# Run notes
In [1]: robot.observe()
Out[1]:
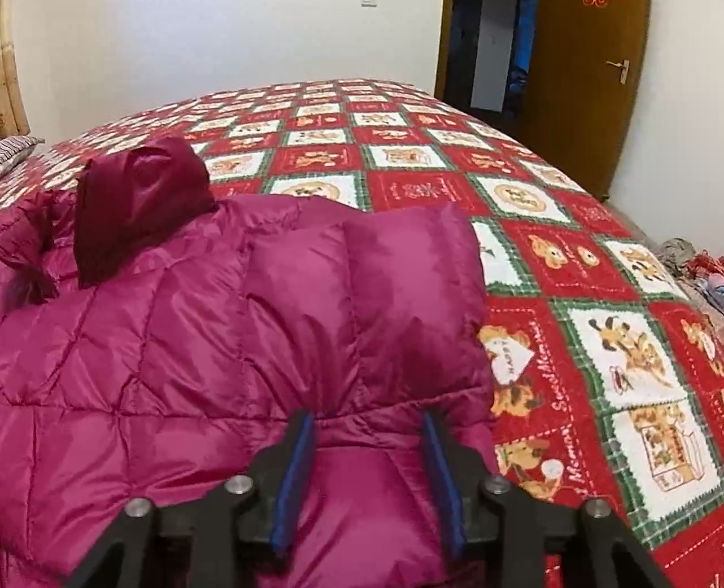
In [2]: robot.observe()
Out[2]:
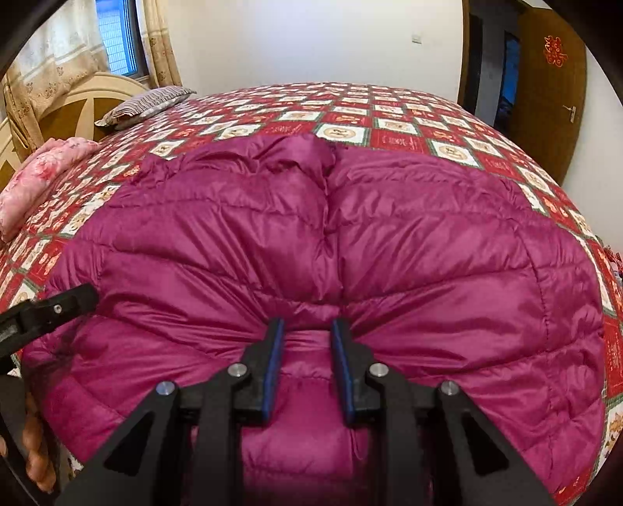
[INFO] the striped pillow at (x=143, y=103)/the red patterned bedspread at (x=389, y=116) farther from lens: The striped pillow.
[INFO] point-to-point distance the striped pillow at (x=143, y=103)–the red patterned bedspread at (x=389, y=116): 128cm.
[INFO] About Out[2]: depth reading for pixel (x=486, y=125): 51cm.
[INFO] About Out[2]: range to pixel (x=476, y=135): 39cm.
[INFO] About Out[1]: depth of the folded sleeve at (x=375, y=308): 13cm.
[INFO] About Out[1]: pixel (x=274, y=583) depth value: 7cm.
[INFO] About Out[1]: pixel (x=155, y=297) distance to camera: 13cm.
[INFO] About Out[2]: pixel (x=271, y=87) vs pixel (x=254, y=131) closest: Pixel (x=254, y=131).
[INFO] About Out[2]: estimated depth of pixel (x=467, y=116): 52cm.
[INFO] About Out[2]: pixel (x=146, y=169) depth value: 19cm.
